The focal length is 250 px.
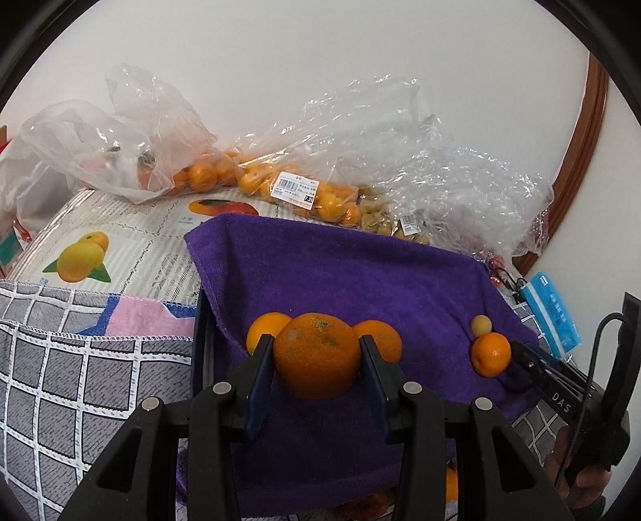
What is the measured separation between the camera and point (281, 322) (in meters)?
0.139

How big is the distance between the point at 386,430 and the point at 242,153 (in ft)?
1.106

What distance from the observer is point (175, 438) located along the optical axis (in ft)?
0.205

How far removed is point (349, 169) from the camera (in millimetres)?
304

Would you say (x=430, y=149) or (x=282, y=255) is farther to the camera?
(x=430, y=149)

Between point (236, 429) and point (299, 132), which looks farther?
point (299, 132)

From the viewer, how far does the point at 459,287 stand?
0.280 metres

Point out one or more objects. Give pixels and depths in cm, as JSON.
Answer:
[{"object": "orange", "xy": [317, 355], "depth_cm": 9.9}, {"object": "purple towel", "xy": [361, 277], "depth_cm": 24.0}, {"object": "mandarin", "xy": [491, 355], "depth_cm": 17.5}, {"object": "small yellow fruit", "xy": [481, 326], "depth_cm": 21.7}]

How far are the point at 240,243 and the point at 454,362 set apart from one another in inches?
8.59

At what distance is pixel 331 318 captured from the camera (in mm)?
114

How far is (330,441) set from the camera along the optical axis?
4.79 inches

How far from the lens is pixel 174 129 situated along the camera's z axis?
0.179 meters

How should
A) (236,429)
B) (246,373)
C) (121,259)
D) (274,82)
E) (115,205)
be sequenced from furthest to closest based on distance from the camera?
(274,82), (115,205), (121,259), (246,373), (236,429)

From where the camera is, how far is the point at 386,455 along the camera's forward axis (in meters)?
0.121

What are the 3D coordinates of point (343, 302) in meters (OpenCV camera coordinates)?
(0.022, 0.020, 0.209)

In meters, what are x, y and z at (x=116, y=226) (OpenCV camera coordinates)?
(-0.208, -0.054, 0.188)

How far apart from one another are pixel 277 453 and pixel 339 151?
32.3 cm

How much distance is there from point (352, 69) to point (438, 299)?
339 millimetres
